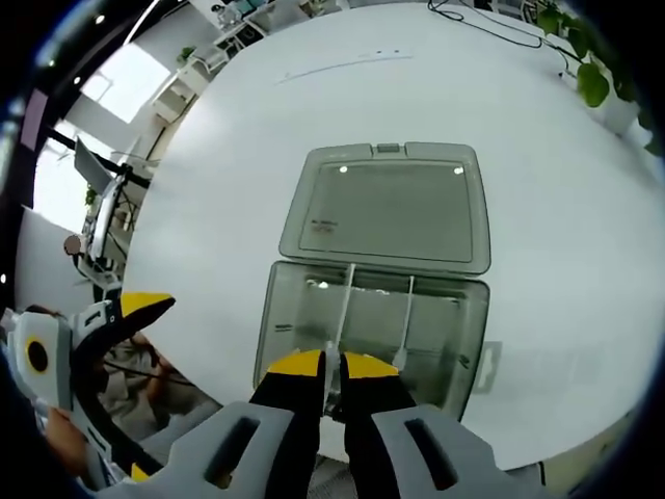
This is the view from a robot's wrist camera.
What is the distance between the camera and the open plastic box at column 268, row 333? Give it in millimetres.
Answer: I'd estimate 162mm.
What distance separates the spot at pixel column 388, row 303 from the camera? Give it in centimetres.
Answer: It's about 17cm away.
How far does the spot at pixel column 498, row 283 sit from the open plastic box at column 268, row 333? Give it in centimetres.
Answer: It comes to 19cm.
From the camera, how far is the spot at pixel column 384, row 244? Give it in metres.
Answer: The spot at pixel column 384, row 244 sits about 0.16m away.
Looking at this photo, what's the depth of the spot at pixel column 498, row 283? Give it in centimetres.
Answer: Looks like 14cm.
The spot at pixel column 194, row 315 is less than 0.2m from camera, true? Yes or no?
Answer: No.
